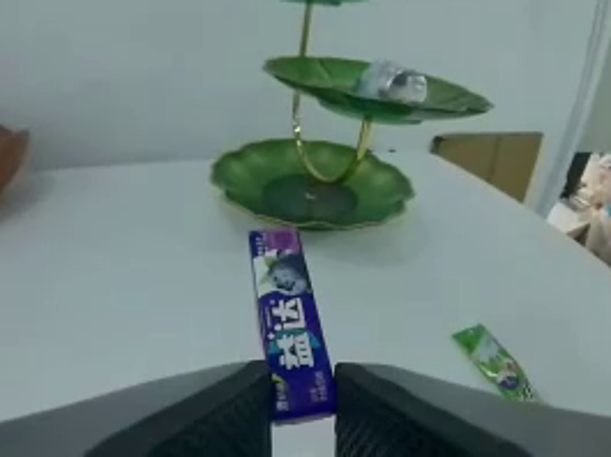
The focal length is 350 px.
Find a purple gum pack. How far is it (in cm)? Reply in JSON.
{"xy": [291, 340], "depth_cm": 11.7}
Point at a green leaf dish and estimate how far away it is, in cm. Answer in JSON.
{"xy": [261, 176], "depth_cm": 47.2}
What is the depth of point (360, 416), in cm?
9.3
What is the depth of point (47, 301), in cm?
26.8
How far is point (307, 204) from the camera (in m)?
0.427
